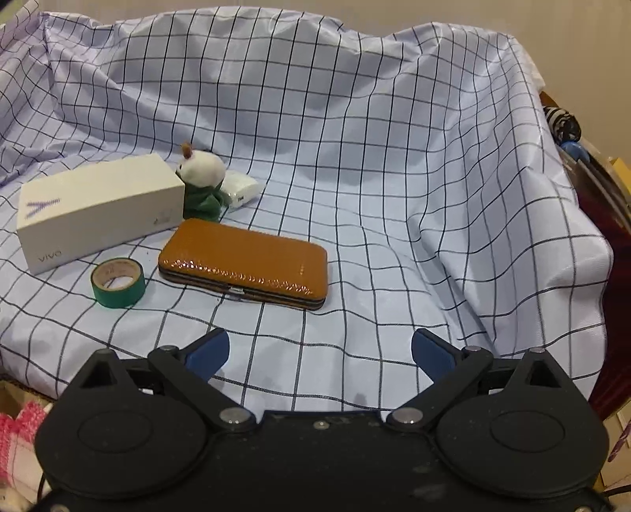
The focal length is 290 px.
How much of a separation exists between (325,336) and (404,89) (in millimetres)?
370

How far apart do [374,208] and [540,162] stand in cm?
24.6

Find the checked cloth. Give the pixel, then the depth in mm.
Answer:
(355, 158), 421 mm

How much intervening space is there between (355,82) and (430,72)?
0.391ft

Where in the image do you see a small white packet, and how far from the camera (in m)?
(241,189), 0.345 m

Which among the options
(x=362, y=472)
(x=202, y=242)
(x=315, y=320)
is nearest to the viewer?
(x=362, y=472)

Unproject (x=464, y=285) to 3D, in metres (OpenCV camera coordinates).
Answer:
(0.142, 0.026, 0.273)

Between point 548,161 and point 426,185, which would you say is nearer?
point 548,161

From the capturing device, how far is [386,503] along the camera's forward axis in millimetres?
34

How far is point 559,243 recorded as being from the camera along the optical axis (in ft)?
0.563

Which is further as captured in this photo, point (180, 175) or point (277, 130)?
point (277, 130)

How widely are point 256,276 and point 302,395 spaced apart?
0.106m

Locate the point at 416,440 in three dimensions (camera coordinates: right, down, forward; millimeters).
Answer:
(19, 36, 49)

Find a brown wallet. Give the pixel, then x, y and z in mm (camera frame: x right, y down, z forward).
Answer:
(245,262), at (-68, 3, 250)

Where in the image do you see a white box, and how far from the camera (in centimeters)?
(99, 213), 20.6 centimeters

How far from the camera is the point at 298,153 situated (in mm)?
438

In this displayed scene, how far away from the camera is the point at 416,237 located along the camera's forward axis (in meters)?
0.387

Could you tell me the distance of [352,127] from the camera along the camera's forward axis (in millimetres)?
405

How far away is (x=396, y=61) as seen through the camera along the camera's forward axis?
0.373 m

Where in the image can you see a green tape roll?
(118,282)

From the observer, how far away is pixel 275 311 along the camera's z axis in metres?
0.230

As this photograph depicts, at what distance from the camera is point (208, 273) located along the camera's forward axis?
230mm
